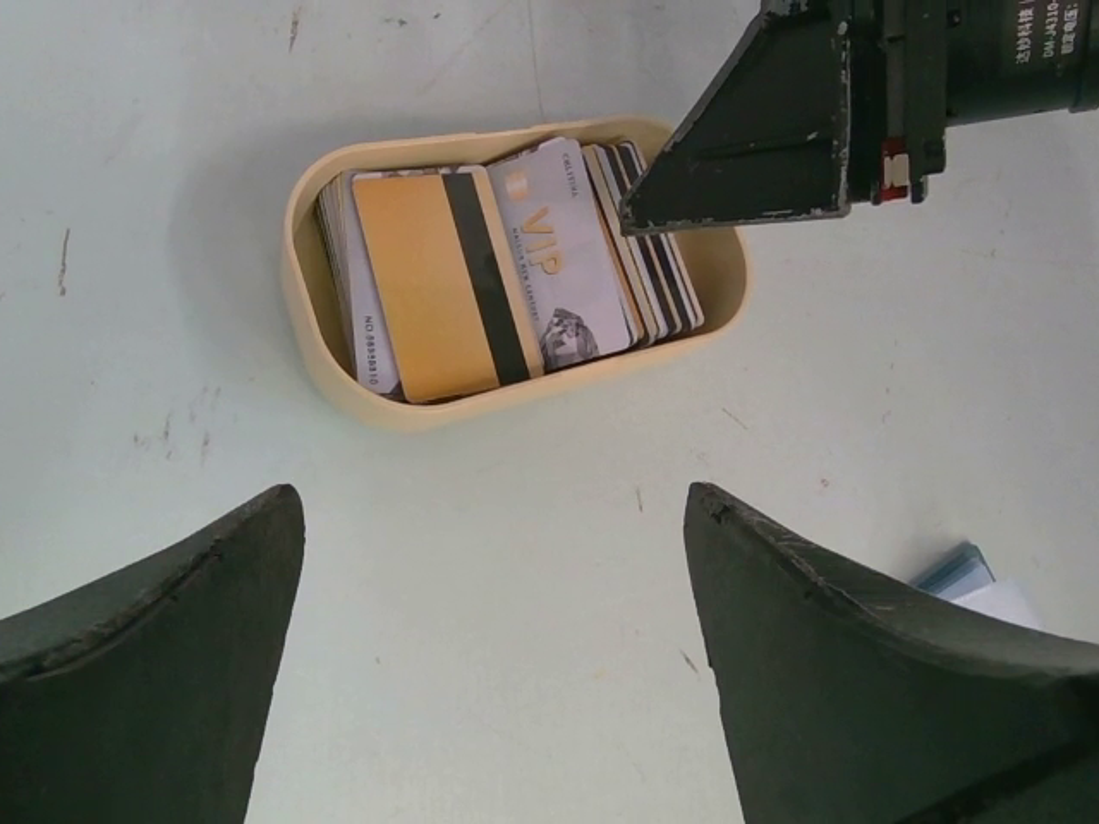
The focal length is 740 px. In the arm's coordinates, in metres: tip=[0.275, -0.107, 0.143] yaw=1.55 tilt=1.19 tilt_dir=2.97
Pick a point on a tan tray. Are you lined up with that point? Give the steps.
Tan tray: pixel (711, 248)
Spot straight below the gripper: (366, 560)
Gap right in the image ≈ 0.142 m
Gap up in the image ≈ 0.137 m
Image right, in the arm's axes = (cos(yaw), sin(yaw)) = (cos(1.55), sin(1.55)) = (0.021, 1.000)
Image up, in the arm's axes = (-sin(yaw), cos(yaw)) = (-1.000, 0.021)
Move = gap right · image right + gap up · image up = 0.142 · (0.021, 1.000) + 0.137 · (-1.000, 0.021) = (-0.134, 0.145) m
Target = tip + move = (0.275, -0.107) + (-0.134, 0.145) = (0.141, 0.038) m
Distance to move = √((-0.134)² + 0.145²) = 0.197 m
Lined up (within 0.02 m)? 0.197 ≥ 0.02, so no
